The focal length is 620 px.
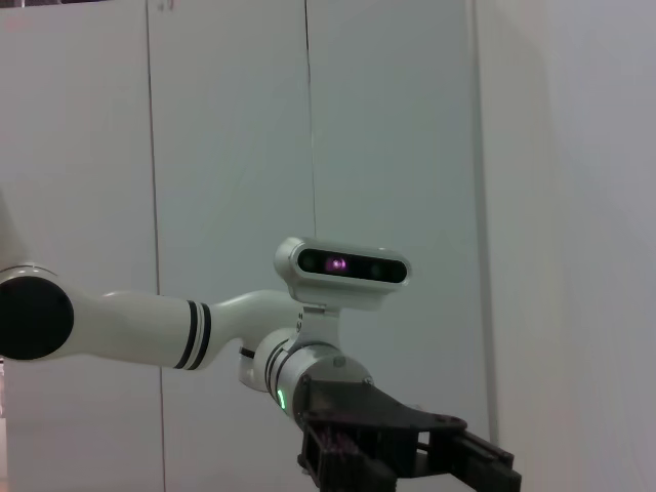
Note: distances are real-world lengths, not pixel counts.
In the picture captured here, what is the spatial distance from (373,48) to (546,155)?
0.52 metres

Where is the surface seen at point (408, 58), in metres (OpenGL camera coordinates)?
(0.162, 0.416, -1.370)

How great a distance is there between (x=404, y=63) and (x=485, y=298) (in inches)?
21.55

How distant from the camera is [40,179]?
1398 millimetres

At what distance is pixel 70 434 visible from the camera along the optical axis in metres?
1.46

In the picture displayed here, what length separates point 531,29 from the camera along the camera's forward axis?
1.07 meters

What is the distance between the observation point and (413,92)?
4.494 ft

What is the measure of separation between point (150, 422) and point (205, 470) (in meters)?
0.17

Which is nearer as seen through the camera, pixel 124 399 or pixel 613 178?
pixel 613 178

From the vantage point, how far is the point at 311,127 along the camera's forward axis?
4.526 feet

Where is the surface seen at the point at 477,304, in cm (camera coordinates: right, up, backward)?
(31.3, -12.5, -136.5)

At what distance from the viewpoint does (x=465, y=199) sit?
1365 mm

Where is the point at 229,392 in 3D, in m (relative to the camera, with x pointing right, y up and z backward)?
(-0.243, -0.331, -1.429)

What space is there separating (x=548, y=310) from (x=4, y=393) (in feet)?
3.99

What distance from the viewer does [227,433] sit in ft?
4.72

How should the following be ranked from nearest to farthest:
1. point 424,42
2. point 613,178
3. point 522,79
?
1. point 613,178
2. point 522,79
3. point 424,42

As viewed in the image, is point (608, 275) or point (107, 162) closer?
point (608, 275)

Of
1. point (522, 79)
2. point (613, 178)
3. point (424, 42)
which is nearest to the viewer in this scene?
point (613, 178)

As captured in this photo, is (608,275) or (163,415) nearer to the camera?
(608,275)

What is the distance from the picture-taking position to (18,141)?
1.40 meters

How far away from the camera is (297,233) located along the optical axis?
1.39 m

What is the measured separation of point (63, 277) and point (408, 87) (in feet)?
2.89

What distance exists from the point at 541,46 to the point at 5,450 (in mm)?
1432
